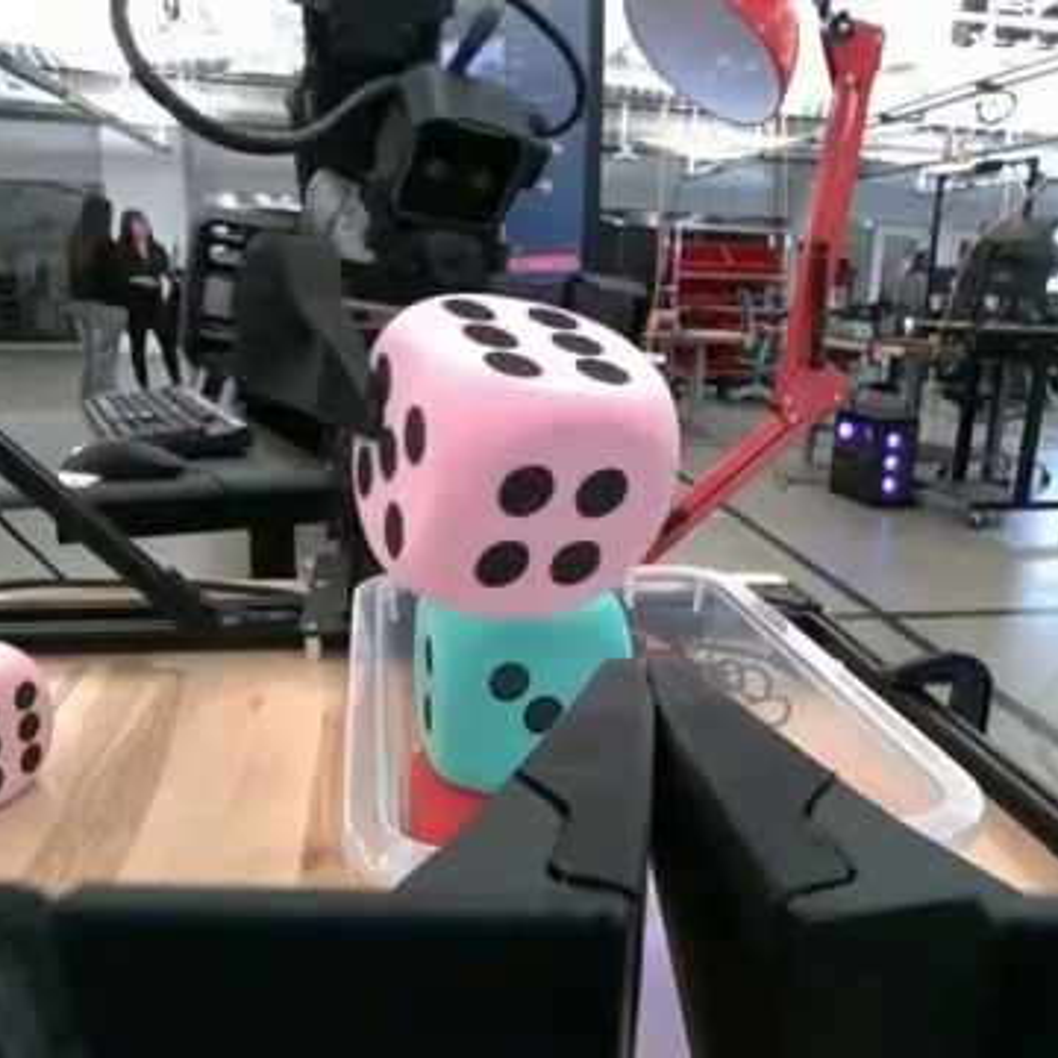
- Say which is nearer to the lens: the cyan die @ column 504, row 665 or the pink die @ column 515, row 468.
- Pretty sure it's the pink die.
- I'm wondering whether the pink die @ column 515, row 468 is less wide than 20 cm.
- Yes.
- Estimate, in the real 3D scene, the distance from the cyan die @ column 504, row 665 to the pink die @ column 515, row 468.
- 0.130 m
